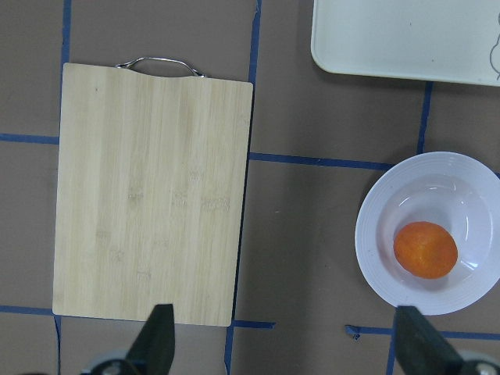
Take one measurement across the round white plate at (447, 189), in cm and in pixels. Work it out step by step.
Actual size: about 22.1 cm
Edges: (427, 153), (427, 314)
Apparent size = 314 - 153 = 161 px
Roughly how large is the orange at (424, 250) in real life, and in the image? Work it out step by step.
Actual size: about 7.0 cm
Edges: (410, 272), (440, 227)
Apparent size = sqrt((440 - 410)^2 + (272 - 227)^2) = 54 px
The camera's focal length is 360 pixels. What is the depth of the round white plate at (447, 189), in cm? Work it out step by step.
Distance from the camera = focal length * actual size / apparent size = 360 * 22.1 / 161 = 49.4 cm
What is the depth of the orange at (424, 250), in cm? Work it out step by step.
Distance from the camera = focal length * actual size / apparent size = 360 * 7.0 / 54 = 46.7 cm
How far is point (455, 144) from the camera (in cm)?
50.6
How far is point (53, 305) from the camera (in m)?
0.496
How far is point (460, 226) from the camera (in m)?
0.512
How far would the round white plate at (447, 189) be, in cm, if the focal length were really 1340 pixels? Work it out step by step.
Distance from the camera = focal length * actual size / apparent size = 1340 * 22.1 / 161 = 183.9 cm
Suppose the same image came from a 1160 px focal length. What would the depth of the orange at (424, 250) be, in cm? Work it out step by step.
Distance from the camera = focal length * actual size / apparent size = 1160 * 7.0 / 54 = 150.4 cm
